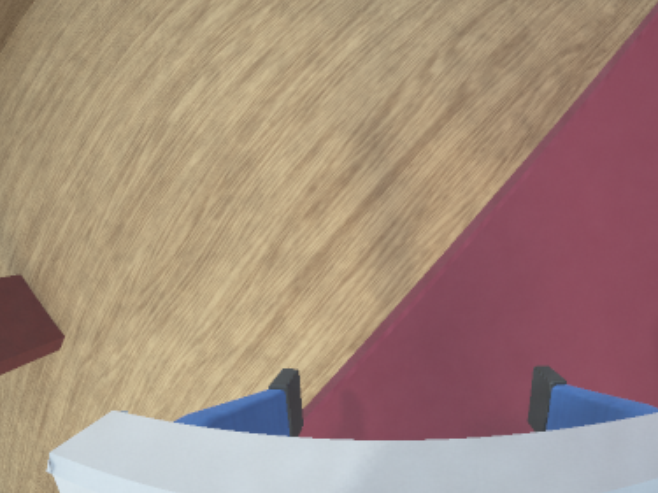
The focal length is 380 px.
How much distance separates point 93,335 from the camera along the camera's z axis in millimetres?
1095

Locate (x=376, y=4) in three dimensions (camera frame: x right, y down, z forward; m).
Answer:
(0.103, -0.692, 0.931)

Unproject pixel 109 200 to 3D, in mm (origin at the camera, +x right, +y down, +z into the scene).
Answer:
(-694, -148, 1063)

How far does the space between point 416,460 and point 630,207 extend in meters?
0.19

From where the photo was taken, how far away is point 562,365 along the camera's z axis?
16.6 cm

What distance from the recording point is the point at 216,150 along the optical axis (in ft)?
3.30

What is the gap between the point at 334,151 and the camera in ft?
3.16

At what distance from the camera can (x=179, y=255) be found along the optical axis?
103.3 cm

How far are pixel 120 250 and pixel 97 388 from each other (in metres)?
0.50

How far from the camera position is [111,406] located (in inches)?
43.39

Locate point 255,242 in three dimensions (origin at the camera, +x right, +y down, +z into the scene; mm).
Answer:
(-196, -10, 1000)

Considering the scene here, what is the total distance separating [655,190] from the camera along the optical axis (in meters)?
0.15

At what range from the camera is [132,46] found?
104.1 centimetres

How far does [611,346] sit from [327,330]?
854 millimetres

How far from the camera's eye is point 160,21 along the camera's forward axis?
1.02m

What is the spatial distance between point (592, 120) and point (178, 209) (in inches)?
40.91

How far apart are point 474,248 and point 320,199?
2.677 feet

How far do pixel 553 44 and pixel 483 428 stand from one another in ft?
3.70
